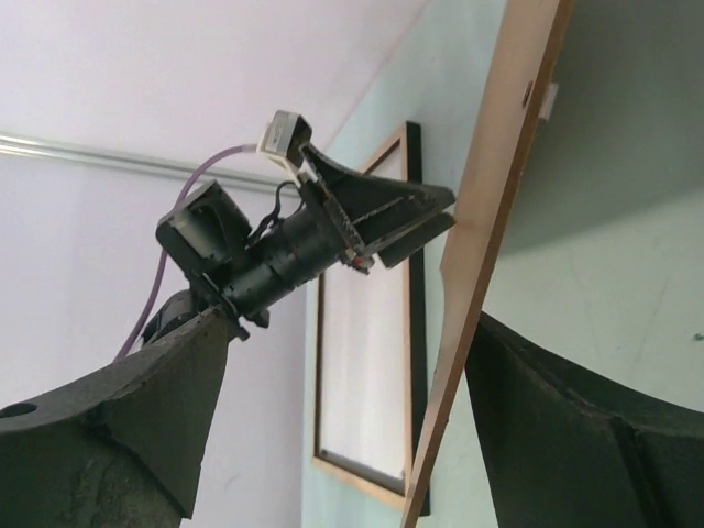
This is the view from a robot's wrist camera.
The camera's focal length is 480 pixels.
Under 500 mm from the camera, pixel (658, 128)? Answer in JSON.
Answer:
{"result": true}
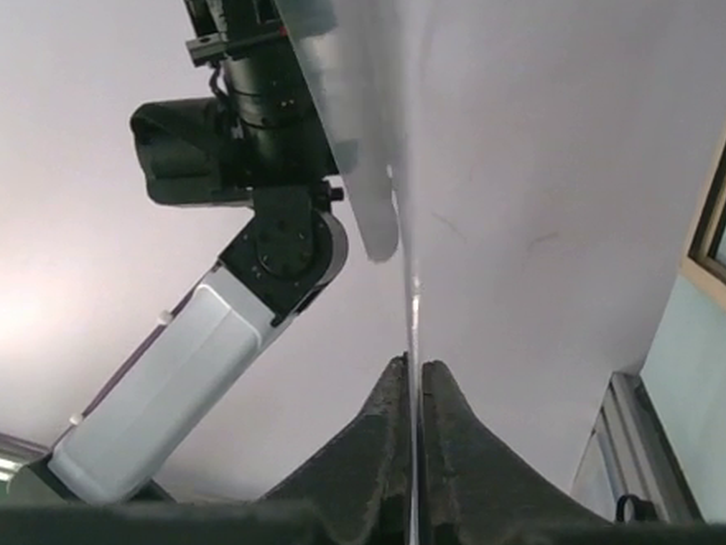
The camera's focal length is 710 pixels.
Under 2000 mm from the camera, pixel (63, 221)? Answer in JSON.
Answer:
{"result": true}
